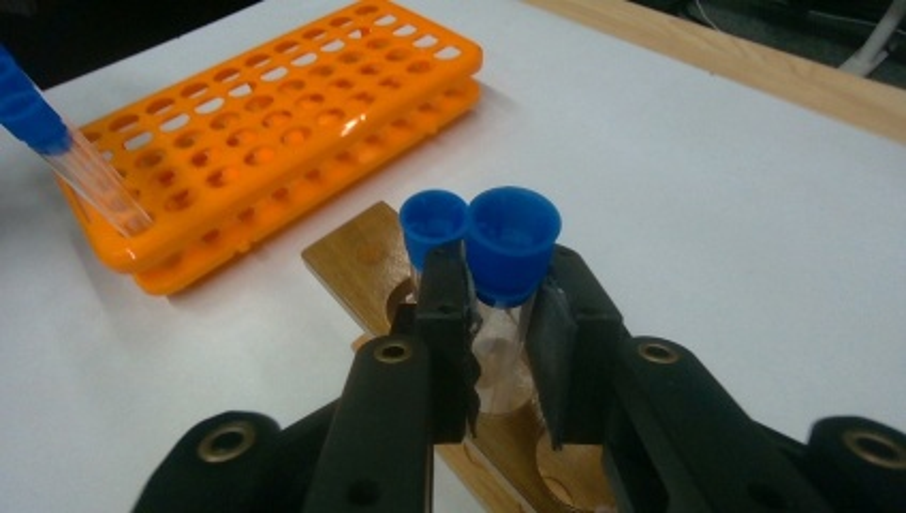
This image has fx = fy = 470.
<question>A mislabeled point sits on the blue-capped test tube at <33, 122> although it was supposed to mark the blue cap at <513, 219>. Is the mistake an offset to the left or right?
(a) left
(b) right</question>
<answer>(a) left</answer>
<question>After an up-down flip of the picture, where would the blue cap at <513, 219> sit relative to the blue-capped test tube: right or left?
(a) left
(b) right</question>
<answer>(b) right</answer>
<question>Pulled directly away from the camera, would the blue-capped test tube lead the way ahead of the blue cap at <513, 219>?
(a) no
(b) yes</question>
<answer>(b) yes</answer>
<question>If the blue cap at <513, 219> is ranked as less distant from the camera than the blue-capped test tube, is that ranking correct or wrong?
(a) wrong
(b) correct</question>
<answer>(b) correct</answer>
